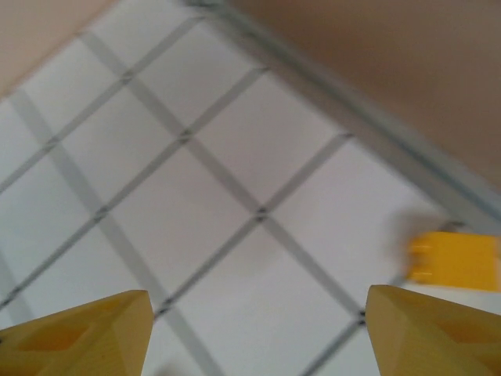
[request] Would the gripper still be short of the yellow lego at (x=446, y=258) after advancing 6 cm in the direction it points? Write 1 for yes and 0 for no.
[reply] 1
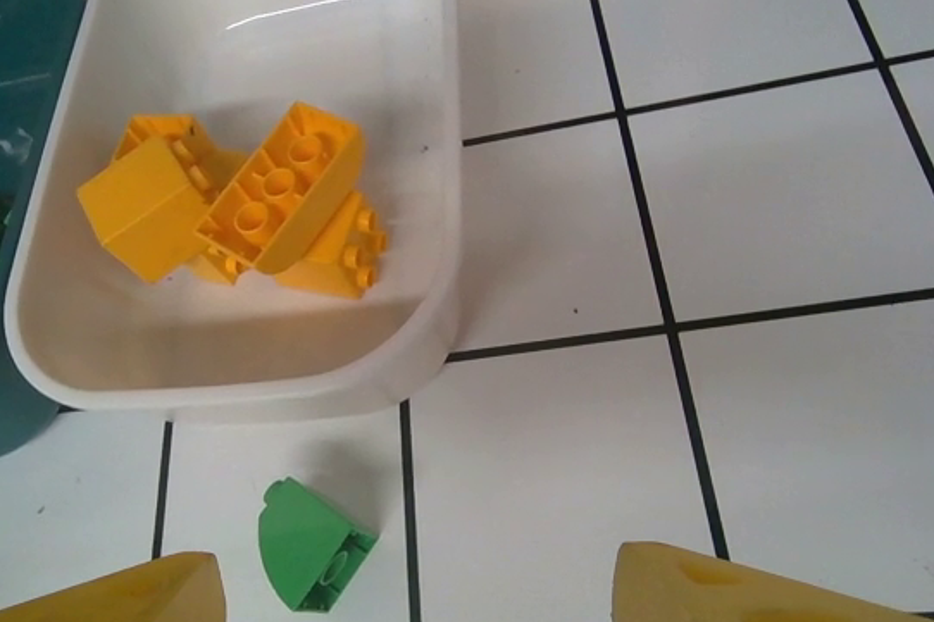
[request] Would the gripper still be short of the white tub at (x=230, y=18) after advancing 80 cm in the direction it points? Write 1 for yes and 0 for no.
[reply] 0
